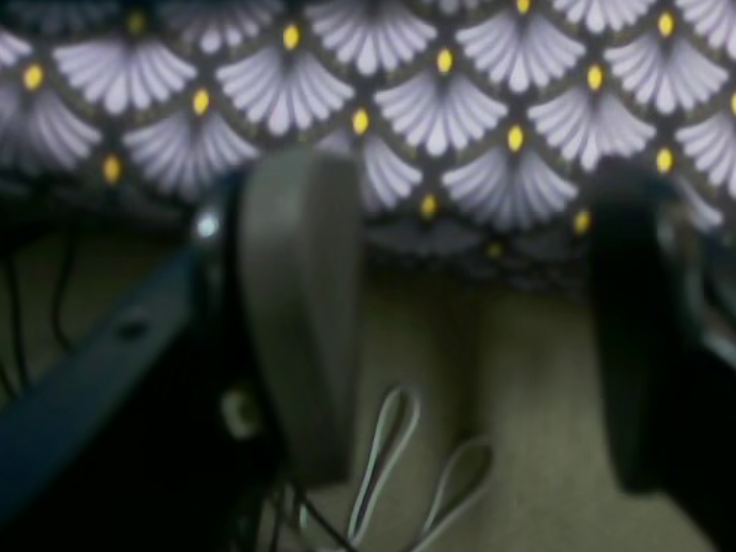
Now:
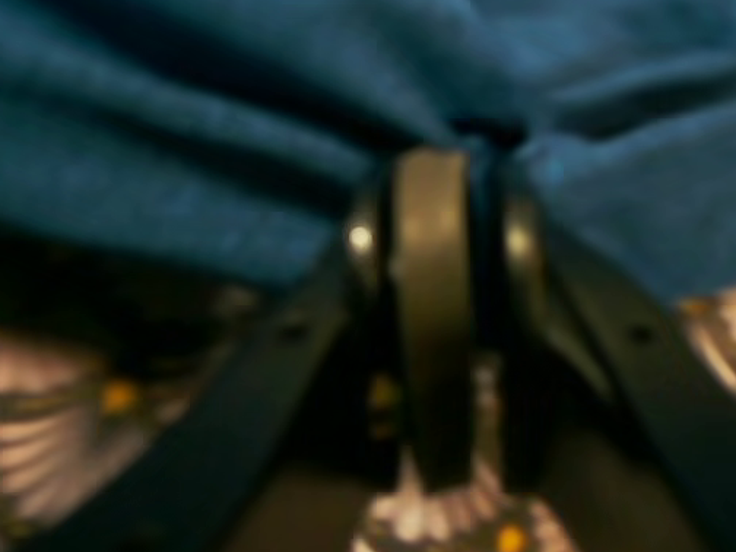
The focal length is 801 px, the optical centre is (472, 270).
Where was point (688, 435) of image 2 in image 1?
on the gripper
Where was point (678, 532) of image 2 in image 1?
on the gripper
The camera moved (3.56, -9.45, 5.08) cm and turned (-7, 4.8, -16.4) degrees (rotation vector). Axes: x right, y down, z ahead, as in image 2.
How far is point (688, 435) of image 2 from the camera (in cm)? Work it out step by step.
Match in image 1: it moves with the camera, so can't triangulate
Estimated depth ~ 6.7 cm
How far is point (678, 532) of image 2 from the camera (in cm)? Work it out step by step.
Match in image 1: it moves with the camera, so can't triangulate
Estimated depth ~ 6.3 cm
